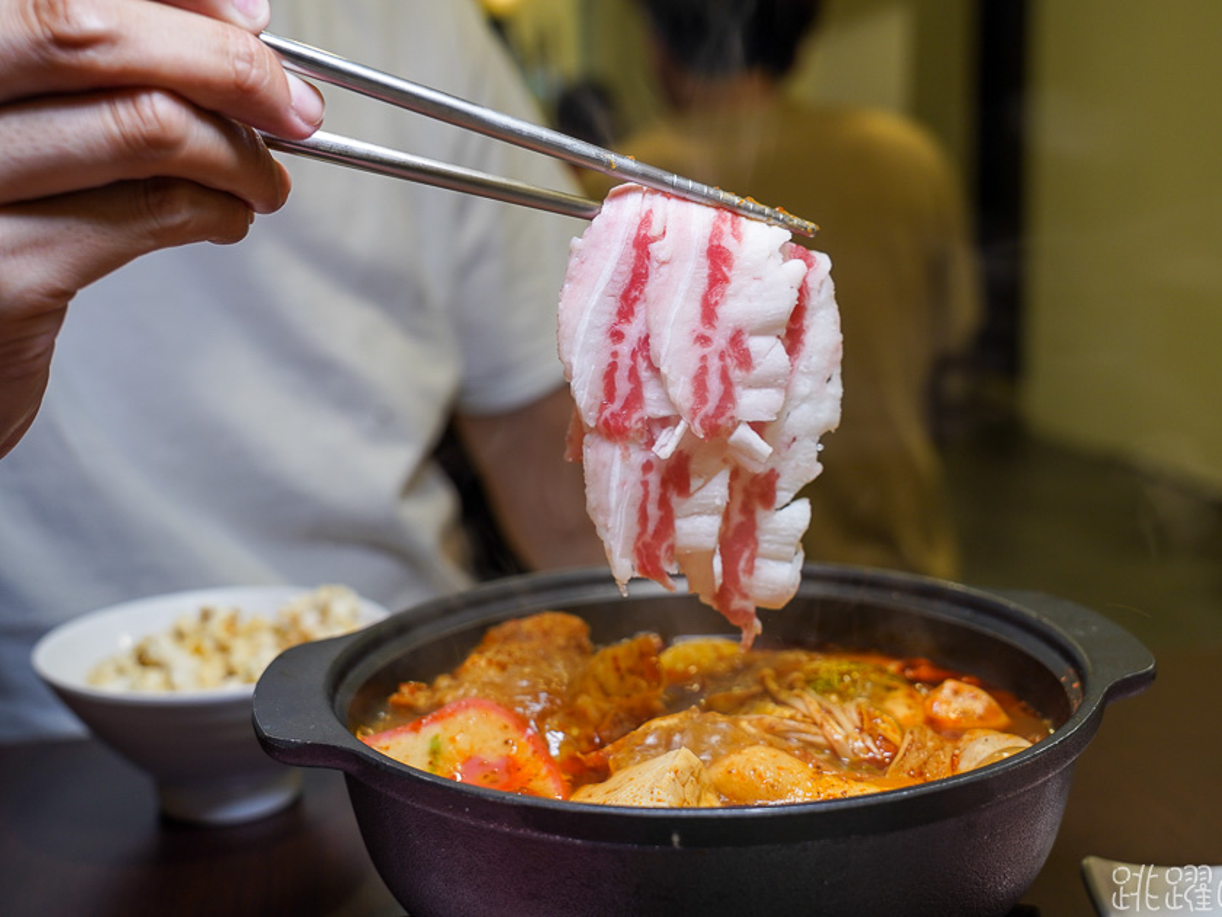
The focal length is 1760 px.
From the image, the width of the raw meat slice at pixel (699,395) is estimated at 71 millimeters.
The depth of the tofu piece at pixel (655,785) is 421 millimeters.
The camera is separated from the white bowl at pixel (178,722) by 504 millimeters.
